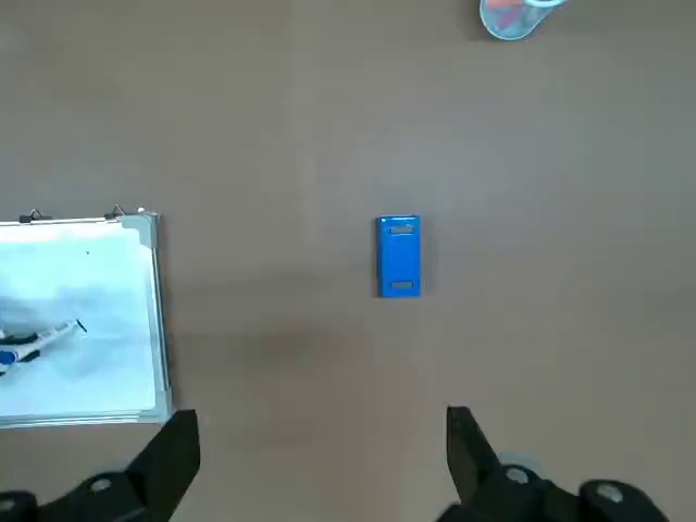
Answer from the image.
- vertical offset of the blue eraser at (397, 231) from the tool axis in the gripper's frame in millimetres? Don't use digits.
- fifty millimetres up
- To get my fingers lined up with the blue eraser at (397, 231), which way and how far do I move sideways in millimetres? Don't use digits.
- seventy millimetres to the right
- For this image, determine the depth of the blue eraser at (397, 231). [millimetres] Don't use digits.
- five hundred fifty-two millimetres
